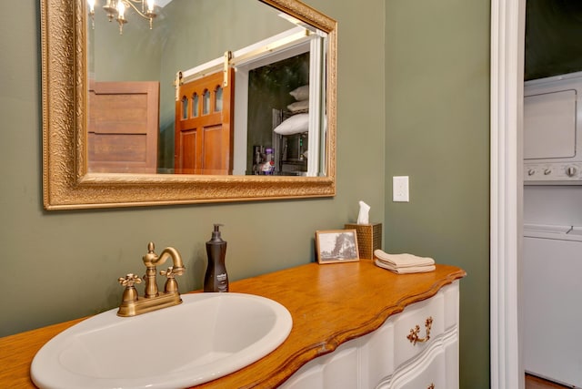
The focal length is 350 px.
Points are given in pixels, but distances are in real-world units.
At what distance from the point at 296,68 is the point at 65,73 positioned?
84 cm

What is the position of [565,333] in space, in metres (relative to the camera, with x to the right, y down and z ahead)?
(1.72, 0.87, 2.17)

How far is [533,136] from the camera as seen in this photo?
251 centimetres

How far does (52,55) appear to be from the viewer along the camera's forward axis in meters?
0.77

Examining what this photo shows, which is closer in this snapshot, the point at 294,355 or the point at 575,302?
the point at 294,355

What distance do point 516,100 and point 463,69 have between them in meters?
0.27

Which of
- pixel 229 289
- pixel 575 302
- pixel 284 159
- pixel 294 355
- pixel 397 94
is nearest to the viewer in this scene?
pixel 294 355

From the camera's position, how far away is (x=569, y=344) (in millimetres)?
2152

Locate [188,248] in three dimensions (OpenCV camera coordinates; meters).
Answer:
(-0.31, 0.16, 1.04)

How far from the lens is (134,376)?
0.73 m

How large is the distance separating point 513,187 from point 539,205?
5.56 ft

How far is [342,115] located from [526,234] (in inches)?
67.2

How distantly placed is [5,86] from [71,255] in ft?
1.29

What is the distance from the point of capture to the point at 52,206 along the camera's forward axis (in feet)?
2.57

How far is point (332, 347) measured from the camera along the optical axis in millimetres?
688

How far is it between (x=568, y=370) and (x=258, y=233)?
2.27 meters

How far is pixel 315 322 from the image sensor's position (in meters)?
0.79

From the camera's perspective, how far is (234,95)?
1.19m

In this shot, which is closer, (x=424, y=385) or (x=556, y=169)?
(x=424, y=385)

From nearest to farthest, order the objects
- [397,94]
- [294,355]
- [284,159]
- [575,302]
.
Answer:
[294,355], [284,159], [397,94], [575,302]

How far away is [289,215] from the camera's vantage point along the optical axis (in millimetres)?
1346

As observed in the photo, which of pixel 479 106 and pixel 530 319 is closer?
pixel 479 106

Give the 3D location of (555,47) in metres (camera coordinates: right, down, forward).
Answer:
(1.85, -1.02, 2.42)
